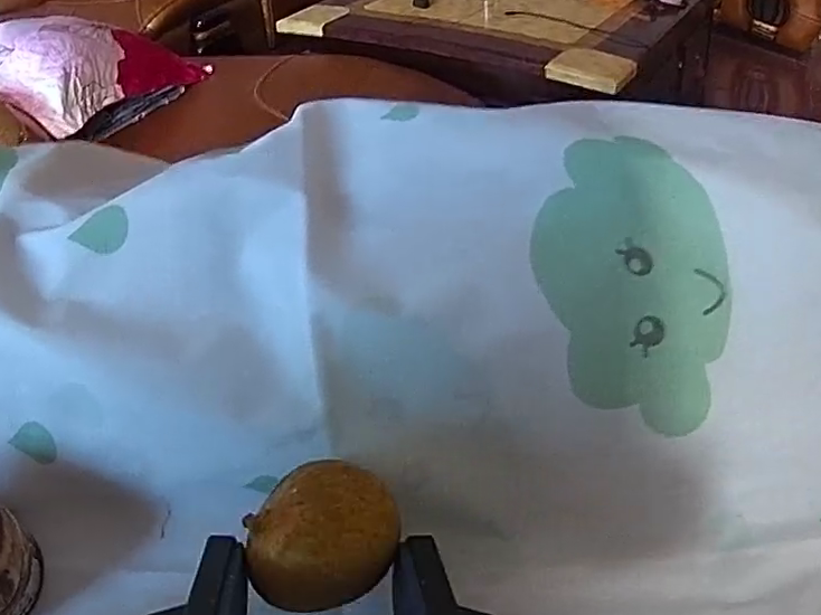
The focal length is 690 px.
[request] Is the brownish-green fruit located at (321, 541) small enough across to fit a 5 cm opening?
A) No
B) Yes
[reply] B)
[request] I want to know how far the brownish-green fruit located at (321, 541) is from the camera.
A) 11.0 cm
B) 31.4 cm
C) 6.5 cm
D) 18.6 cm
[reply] A)
